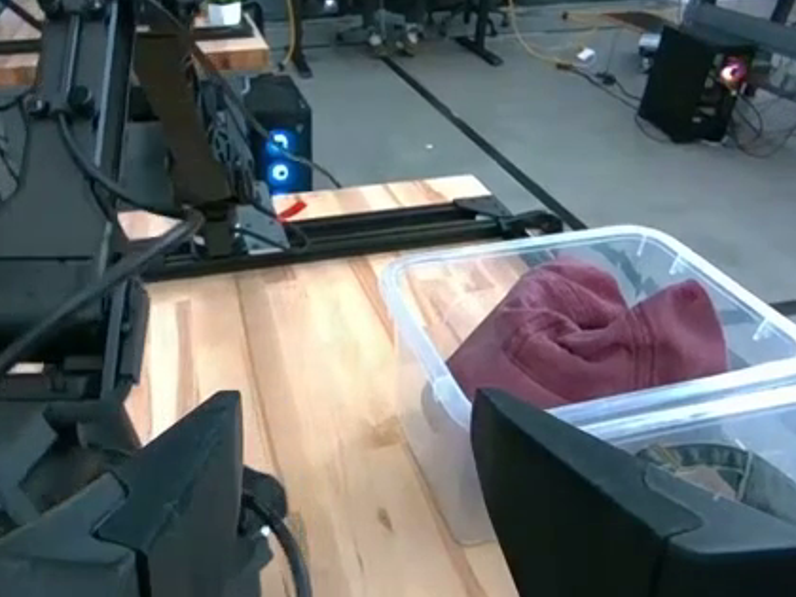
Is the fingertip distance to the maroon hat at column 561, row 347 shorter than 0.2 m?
No.
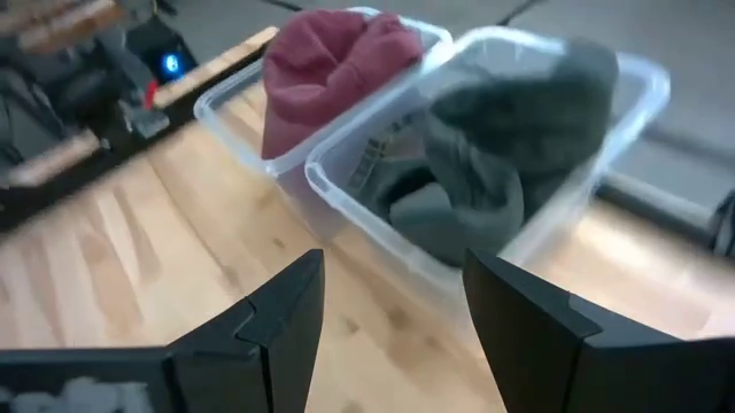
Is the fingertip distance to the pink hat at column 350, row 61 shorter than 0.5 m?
Yes.
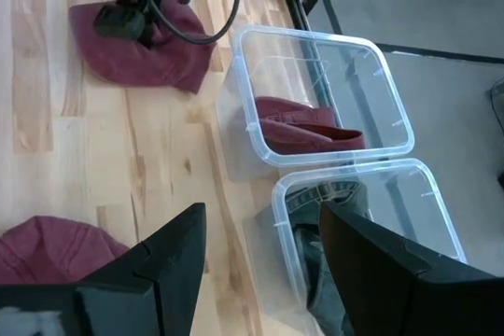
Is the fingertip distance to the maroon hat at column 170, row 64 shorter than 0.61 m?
Yes.
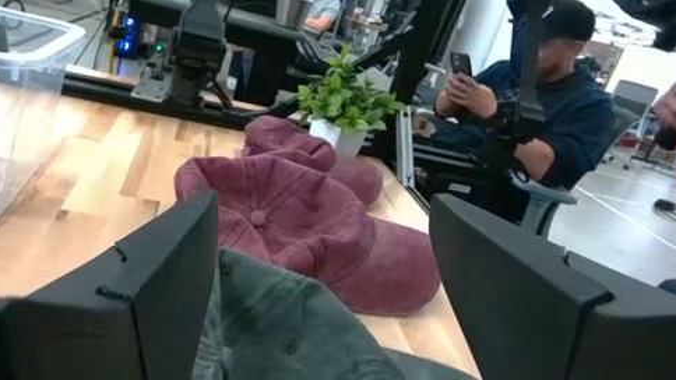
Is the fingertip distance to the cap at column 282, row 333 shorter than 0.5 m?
Yes.
